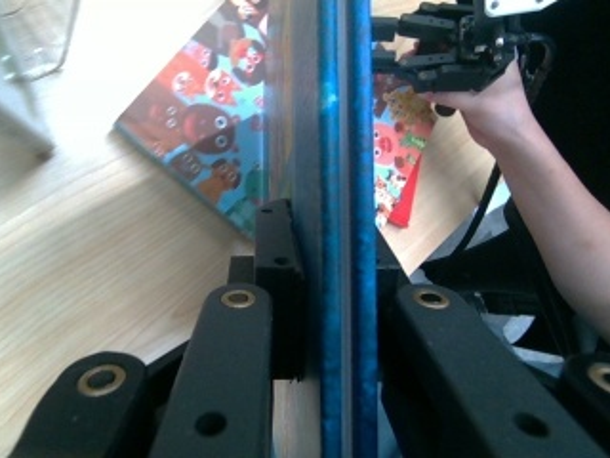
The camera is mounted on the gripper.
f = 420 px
(1) From where this photo was taken, how far away is the blue book seen at 338,144? (Unit: cm) Round it.
Solution: 7 centimeters
(2) From where this photo was taken, how far away is the point at 462,81? (Unit: cm) Round it.
Solution: 40 centimeters
(3) From where this photo was taken, how far away is the point at 508,88? (Unit: cm) Round it.
Solution: 41 centimeters
